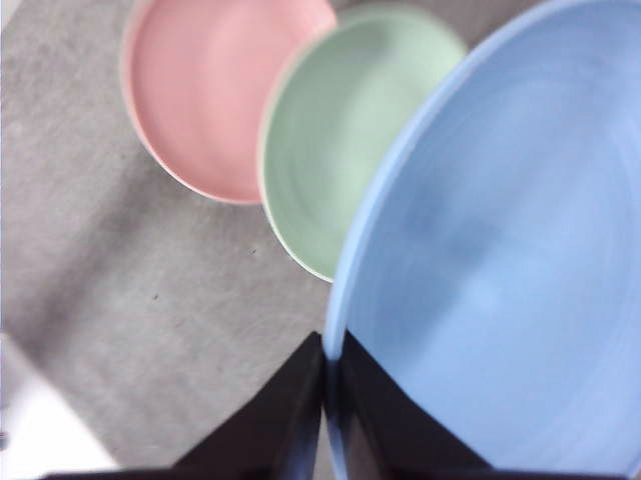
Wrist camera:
Prompt: Distance of pixel (240, 266) from camera < 30 cm?
Response: no

Prompt: which is deeper pixel (135, 141) or pixel (139, 77)
Tell me briefly.
Response: Pixel (135, 141).

Prompt: How far are pixel (240, 266) and pixel (506, 228) from each other? No need to be exact. Answer in a sentence.
Response: I get 35 cm.

Prompt: Quick one: depth of pixel (304, 237)? No need to be exact. Tell me briefly.
Response: Roughly 34 cm.

Prompt: Can you estimate how far pixel (139, 77) is from pixel (304, 237)? No need to be exact. Tell me briefly.
Response: Looks like 18 cm.

Prompt: Is the camera closer to pixel (506, 228) than to pixel (481, 69)?
Response: no

